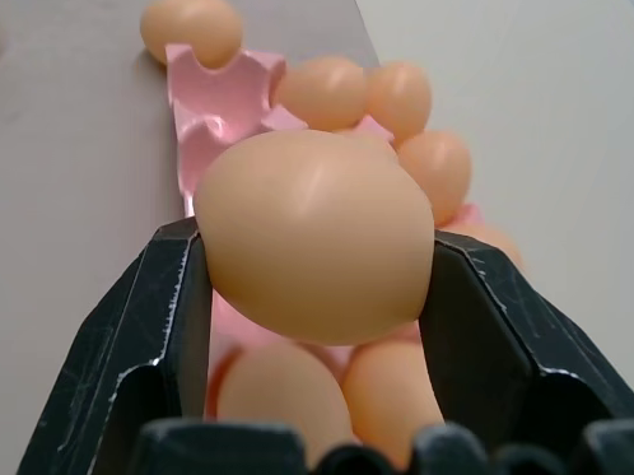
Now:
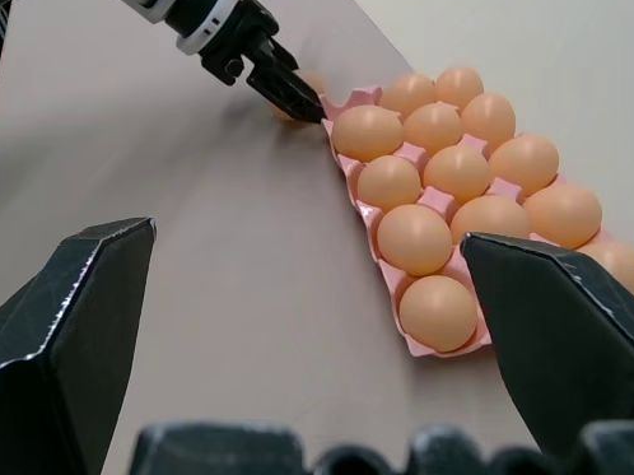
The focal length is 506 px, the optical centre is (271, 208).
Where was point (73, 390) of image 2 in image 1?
on the gripper
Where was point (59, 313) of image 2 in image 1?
on the gripper
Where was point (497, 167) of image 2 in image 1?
moved
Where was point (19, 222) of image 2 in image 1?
out of view
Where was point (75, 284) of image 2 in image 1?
on the gripper
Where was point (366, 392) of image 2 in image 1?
out of view
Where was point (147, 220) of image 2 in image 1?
on the gripper
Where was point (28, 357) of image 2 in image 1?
on the gripper
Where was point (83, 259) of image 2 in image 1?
on the gripper
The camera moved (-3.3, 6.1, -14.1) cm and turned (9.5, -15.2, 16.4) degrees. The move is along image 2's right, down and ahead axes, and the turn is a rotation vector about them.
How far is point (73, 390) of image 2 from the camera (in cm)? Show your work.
Same point in image 1: it moves with the camera, so can't triangulate
Depth ≈ 6.3 cm
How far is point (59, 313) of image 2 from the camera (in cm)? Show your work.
Same point in image 1: it moves with the camera, so can't triangulate
Depth ≈ 6.2 cm
